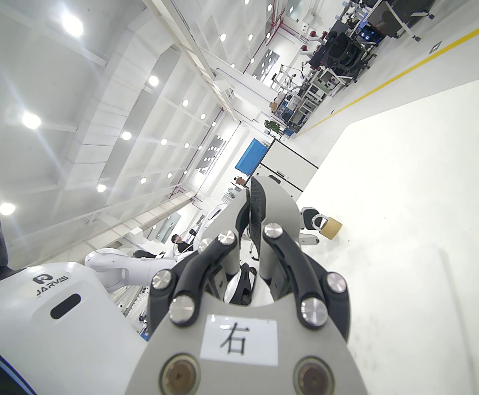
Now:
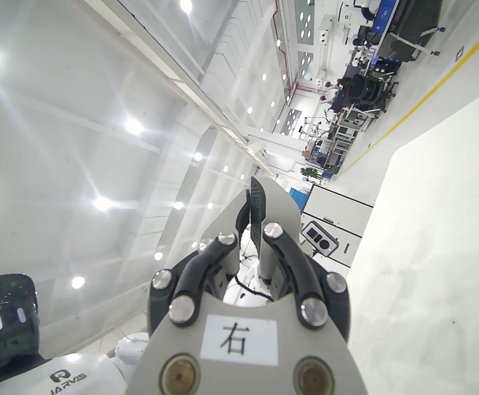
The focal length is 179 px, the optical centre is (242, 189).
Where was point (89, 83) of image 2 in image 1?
out of view
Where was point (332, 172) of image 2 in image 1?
[293, 131]
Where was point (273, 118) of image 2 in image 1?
[247, 55]
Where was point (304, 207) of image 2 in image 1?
[262, 158]
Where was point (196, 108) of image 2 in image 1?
[157, 17]
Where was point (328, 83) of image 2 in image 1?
[313, 33]
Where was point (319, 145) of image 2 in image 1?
[287, 99]
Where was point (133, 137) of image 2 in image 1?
[71, 40]
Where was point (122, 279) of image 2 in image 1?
[60, 208]
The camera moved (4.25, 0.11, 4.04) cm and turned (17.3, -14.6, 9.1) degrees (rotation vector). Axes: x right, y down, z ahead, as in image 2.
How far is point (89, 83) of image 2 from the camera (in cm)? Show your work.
Same point in image 1: out of view, so can't triangulate
Depth by eye: about 197.8 cm
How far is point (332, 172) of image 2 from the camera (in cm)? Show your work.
Same point in image 1: (293, 131)
Lens distortion: small
Corrected for the turn = (293, 131) rotated by (-17.3, 14.6, -9.1) degrees = (336, 173)
Shift in x = 336 - 332 = 4 px, too small to triangulate
Depth by eye: about 611.2 cm
